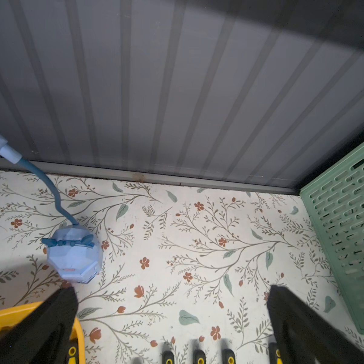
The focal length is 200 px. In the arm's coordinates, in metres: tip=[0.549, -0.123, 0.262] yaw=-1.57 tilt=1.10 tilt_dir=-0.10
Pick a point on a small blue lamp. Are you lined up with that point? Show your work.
Small blue lamp: at (73, 255)
Where the gripper would land, going straight down: (137, 324)
Offset right in the picture ~ -0.083 m
Offset up in the picture ~ 0.057 m
Picture right, in the arm's axes = (cos(yaw), sin(yaw)) = (cos(-1.57), sin(-1.57)) = (0.001, -1.000)
Picture up, in the arm's axes = (-sin(yaw), cos(yaw)) = (1.000, 0.001)
Move = offset right * picture right + offset up * picture up = -0.083 * (0.001, -1.000) + 0.057 * (1.000, 0.001) = (0.057, 0.083) m
Goal = tip + move = (0.549, -0.123) + (0.057, 0.083) = (0.606, -0.040) m
Distance to move = sqrt(0.057**2 + 0.083**2) = 0.101 m
Lined up (within 0.02 m)? 0.101 >= 0.02, so no
